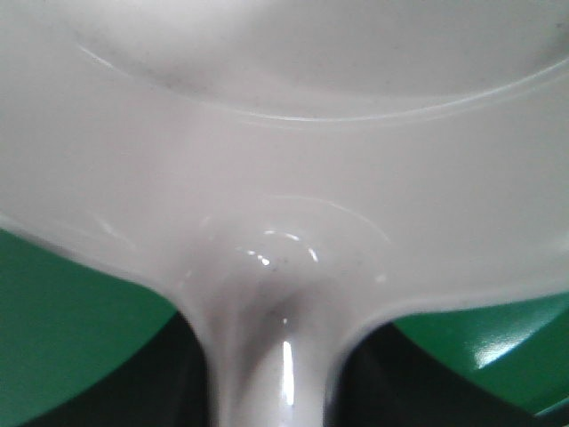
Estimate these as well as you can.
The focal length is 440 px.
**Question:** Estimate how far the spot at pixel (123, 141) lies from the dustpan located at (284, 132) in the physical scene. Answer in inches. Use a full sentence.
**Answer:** A straight line from the dustpan located at (284, 132) to the spot at pixel (123, 141) would be 1.6in long.

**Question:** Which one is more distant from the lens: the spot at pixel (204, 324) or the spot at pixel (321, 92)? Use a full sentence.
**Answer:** In terms of distance to the camera, between the spot at pixel (204, 324) and the spot at pixel (321, 92) the larger belongs to the spot at pixel (321, 92).

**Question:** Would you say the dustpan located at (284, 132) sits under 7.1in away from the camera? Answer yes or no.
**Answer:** Yes

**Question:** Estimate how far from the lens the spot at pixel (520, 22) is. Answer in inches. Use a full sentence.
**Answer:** From the viewpoint of this photo, the spot at pixel (520, 22) is 3.9in away.

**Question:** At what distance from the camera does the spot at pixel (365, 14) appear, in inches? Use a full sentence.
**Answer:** Looking through the camera, the spot at pixel (365, 14) is about 4.1in away.

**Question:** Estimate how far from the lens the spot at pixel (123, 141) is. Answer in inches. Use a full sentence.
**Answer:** The camera is separated from the spot at pixel (123, 141) by 4.2in.

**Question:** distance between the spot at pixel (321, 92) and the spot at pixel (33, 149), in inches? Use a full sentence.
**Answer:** The Euclidean distance from the spot at pixel (321, 92) to the spot at pixel (33, 149) measures 2.7in.

